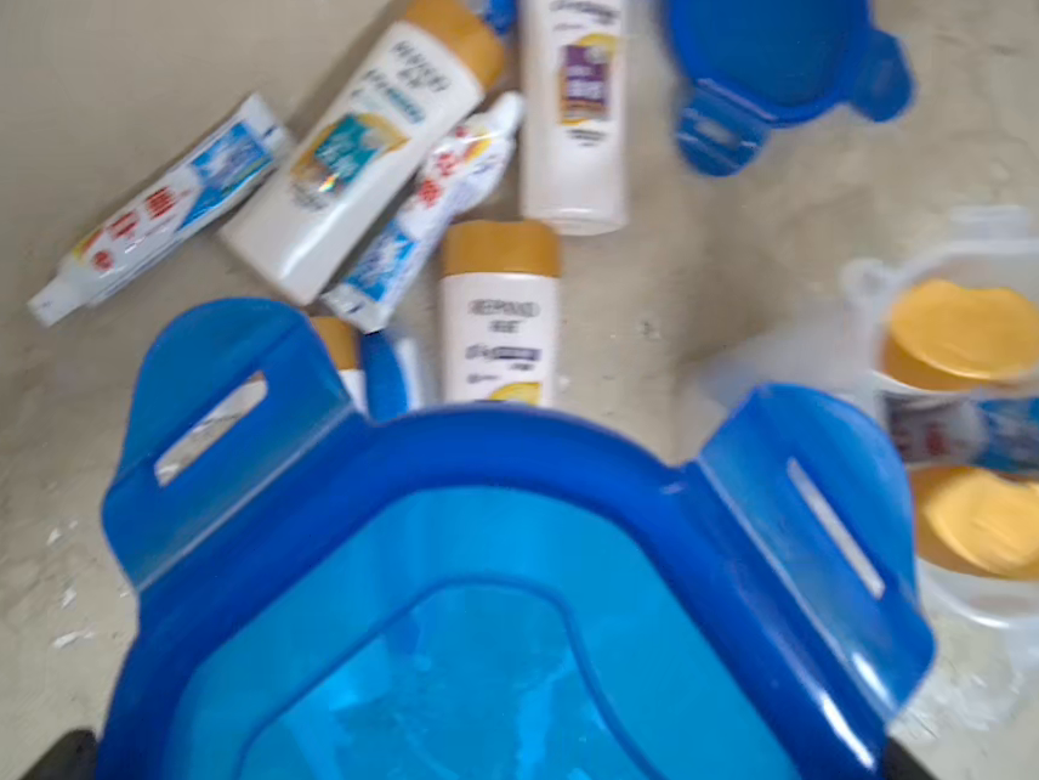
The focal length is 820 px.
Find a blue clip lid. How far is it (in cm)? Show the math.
Position in the image: (521, 677)
Opposite edges: (120, 677), (889, 720)
Size in pixels = √((889 - 120)² + (720 - 677)²) = 770 px
True size ≈ 7.8 cm
Depth = focal length · true size / size in pixels = 820 · 7.8 / 770 = 8.3 cm
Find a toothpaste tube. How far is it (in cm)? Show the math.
Position in the image: (230, 160)
Opposite edges: (42, 322), (277, 120)
Size in pixels = √((277 - 42)² + (322 - 120)²) = 310 px
True size ≈ 10.5 cm
Depth = focal length · true size / size in pixels = 820 · 10.5 / 310 = 27.8 cm
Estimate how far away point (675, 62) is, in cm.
32.8
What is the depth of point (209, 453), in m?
0.089
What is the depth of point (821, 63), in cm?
32.6
